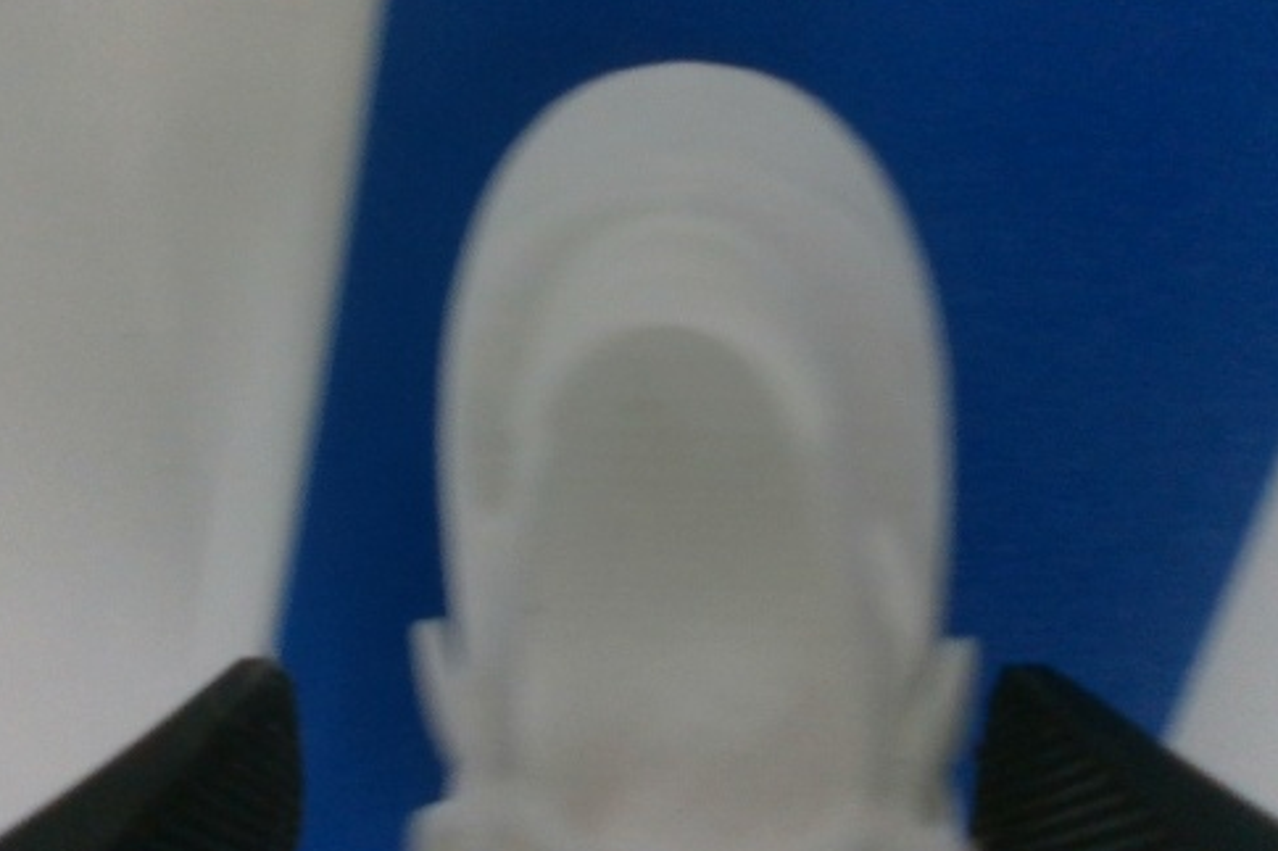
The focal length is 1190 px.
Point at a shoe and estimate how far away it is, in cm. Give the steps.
Position in the image: (686, 465)
Edges: (441, 487), (949, 487)
Apparent size = 949 - 441 = 508 px
Actual size ≈ 6.2 cm
Distance from the camera = focal length * actual size / apparent size = 1190 * 6.2 / 508 = 14.5 cm
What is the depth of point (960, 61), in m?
0.13
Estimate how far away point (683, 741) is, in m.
0.14
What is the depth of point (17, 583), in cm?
15.7
